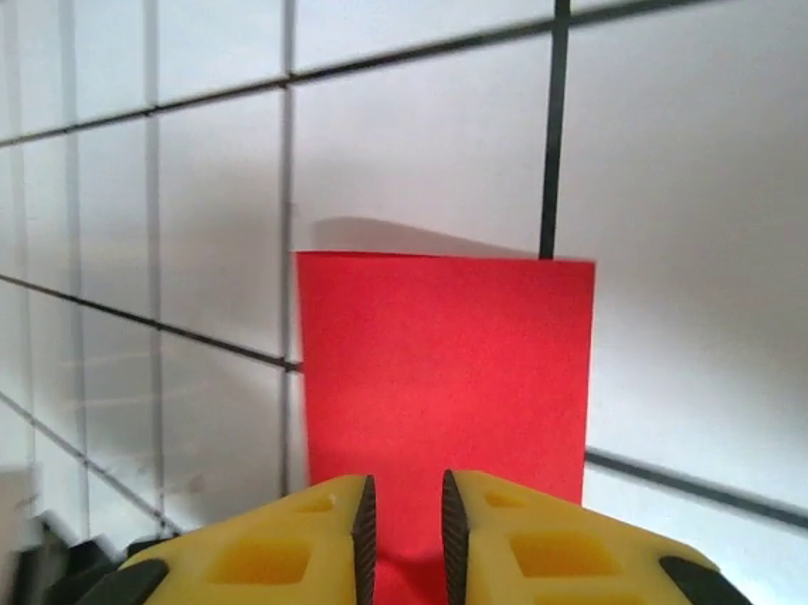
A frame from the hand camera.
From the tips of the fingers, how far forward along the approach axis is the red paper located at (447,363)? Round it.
Approximately 6 cm.
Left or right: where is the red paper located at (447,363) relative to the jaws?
It's right for the red paper located at (447,363).
